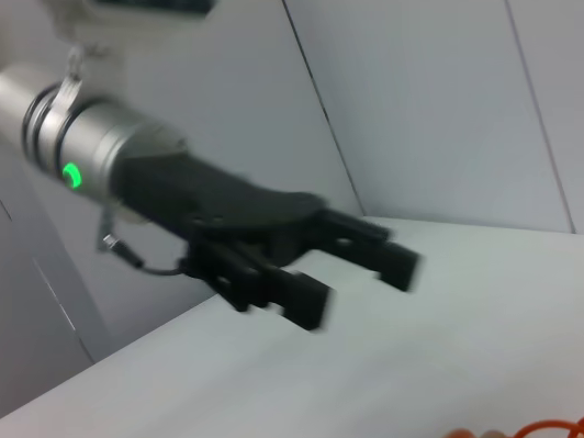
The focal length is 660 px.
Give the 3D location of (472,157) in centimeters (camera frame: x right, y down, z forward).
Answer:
(19.2, -6.5, 70.9)

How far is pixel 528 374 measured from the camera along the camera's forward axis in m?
0.440

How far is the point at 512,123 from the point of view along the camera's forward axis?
629mm

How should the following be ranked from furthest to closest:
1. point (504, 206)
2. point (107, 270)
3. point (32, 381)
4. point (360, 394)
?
point (32, 381), point (107, 270), point (504, 206), point (360, 394)

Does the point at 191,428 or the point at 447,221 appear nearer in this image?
the point at 191,428

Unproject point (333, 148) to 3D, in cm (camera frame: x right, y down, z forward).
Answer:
(6.2, -10.6, 100.2)

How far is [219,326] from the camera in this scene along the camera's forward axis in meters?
0.794

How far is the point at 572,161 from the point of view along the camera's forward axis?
58.3 centimetres

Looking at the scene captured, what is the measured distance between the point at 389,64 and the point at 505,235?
240 millimetres

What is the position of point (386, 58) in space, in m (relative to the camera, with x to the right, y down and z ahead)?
(0.110, -0.186, 0.775)

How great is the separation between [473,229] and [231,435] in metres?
0.369

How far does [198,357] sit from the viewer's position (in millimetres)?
726

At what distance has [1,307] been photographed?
1.190 metres

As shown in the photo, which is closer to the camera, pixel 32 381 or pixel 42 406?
pixel 42 406

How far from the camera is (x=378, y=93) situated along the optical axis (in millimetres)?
825

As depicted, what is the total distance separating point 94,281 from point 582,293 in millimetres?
625

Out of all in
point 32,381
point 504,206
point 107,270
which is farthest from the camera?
point 32,381

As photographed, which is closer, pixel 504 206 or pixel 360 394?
pixel 360 394

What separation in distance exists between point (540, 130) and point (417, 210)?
283 millimetres

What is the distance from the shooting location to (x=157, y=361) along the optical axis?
30.11 inches

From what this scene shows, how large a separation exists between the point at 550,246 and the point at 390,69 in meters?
0.284

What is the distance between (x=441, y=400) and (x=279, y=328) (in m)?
0.277

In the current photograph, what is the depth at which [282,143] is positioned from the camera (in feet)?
3.191
